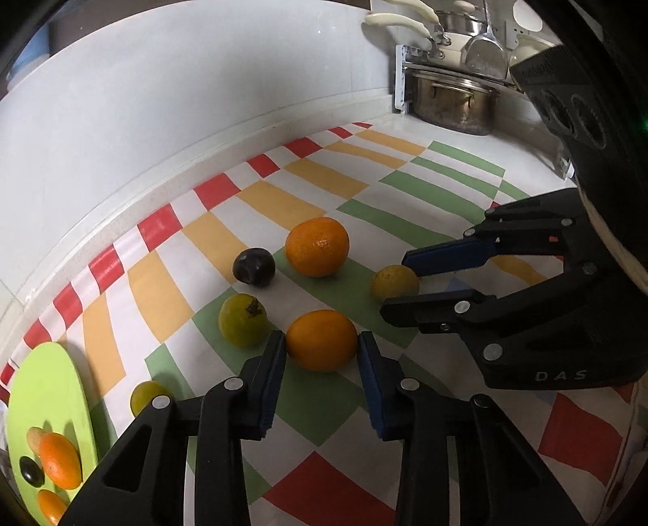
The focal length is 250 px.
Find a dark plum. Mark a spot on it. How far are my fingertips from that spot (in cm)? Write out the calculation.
Where the fingertips would meet: pixel (320, 339), depth ≈ 13.1 cm
Dark plum: pixel (254, 266), depth ≈ 14.8 cm
Ahead = object depth − fingertip depth = 14.8 − 13.1 = 1.7 cm
Right of the fingertips ≈ -4.1 cm
Down from the fingertips ≈ -4.0 cm
Distance = √(ahead² + right² + down²) = √(1.7² + (-4.1)² + (-4.0)²) = 6.0 cm
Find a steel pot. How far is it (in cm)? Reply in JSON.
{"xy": [454, 101], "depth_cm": 32.8}
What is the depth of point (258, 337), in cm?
12.9
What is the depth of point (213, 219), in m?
0.22
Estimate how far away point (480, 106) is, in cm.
31.7
